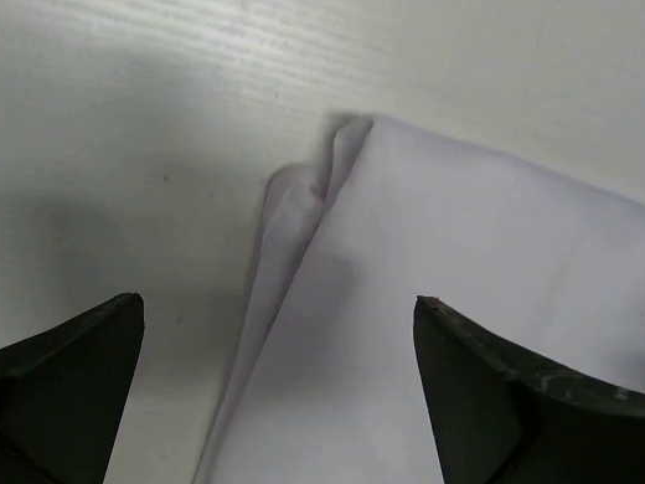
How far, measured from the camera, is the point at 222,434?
22.8 centimetres

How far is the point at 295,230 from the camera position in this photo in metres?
0.206

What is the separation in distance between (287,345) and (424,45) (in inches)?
5.54

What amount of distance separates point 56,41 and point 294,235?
0.367 ft

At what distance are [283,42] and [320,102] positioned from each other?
0.086 feet

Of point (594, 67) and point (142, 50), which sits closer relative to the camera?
point (142, 50)

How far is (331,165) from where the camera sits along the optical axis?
20.3cm

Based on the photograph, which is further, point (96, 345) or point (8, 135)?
point (8, 135)

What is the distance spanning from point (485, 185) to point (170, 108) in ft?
0.466

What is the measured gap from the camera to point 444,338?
4.69 inches

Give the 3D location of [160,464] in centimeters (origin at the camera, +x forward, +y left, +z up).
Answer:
(22.3, 7.6, -10.5)

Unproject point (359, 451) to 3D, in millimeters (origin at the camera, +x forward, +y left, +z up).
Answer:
(257, -19, -111)

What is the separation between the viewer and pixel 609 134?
24.0cm

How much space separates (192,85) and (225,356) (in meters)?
0.116

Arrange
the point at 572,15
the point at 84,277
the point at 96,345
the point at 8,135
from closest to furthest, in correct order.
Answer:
the point at 96,345 → the point at 8,135 → the point at 84,277 → the point at 572,15

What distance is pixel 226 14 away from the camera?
0.172 m

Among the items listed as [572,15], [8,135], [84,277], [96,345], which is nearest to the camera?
[96,345]

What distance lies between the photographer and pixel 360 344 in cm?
23.5

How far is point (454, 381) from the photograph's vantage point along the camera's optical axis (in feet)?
0.367

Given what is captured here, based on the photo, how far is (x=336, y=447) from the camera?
25.1cm

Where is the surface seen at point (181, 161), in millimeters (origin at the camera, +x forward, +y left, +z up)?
(183, 54, 30)

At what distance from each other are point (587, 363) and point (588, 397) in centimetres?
24.7

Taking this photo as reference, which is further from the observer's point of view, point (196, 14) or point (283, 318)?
point (283, 318)
